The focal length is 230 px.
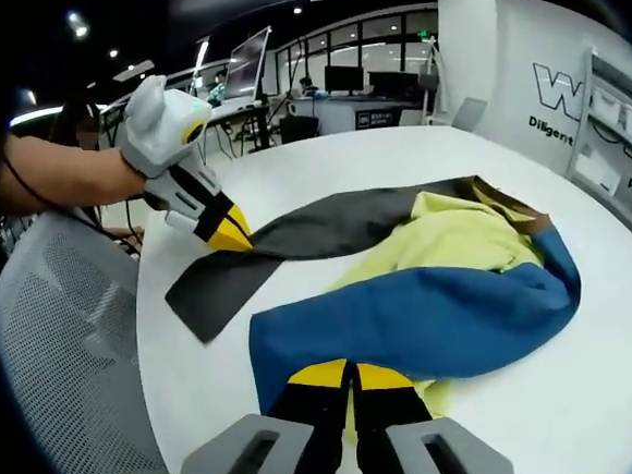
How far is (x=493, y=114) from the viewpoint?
1.67 meters

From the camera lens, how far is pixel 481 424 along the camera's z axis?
0.08m

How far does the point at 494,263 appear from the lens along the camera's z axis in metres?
0.17

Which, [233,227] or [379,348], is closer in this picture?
[379,348]

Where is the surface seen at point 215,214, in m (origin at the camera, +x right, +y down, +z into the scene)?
(-0.101, -0.024, 0.215)

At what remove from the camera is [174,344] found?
159 millimetres

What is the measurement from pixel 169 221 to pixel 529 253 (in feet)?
1.28

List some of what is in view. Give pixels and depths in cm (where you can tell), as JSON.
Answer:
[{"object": "blue leg", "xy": [438, 316], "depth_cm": 13.4}, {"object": "grey mesh chair", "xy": [57, 354]}]

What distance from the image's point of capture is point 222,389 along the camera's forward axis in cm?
12.9

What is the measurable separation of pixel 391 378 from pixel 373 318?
58 mm

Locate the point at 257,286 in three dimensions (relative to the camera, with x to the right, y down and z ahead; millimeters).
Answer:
(-55, 45, 207)

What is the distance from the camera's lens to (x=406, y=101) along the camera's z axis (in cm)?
205.6

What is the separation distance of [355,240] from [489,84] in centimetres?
246.2

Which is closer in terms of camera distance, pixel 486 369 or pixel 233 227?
pixel 486 369

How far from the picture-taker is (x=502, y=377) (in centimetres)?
10.4

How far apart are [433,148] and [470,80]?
6.754ft

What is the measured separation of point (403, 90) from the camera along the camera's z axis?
2256mm

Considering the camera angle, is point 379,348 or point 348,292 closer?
point 379,348
